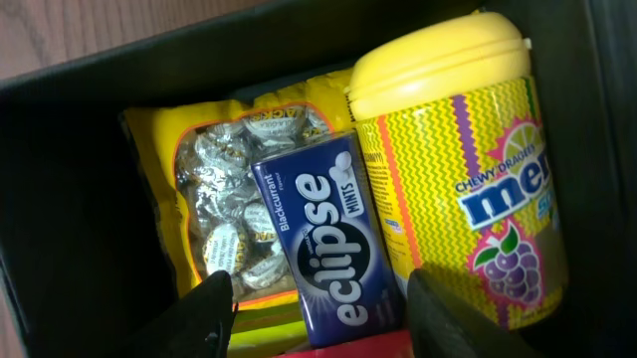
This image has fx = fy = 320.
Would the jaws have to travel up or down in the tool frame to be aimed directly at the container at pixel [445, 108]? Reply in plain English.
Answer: In the end effector's frame, pointing straight at the container at pixel [445, 108] requires the gripper to move up.
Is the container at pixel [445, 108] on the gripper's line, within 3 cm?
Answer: No
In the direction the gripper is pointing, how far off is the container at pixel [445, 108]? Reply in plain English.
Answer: Moving straight along its axis, the tool tip reaches the level of the container at pixel [445, 108] after 0.014 m.
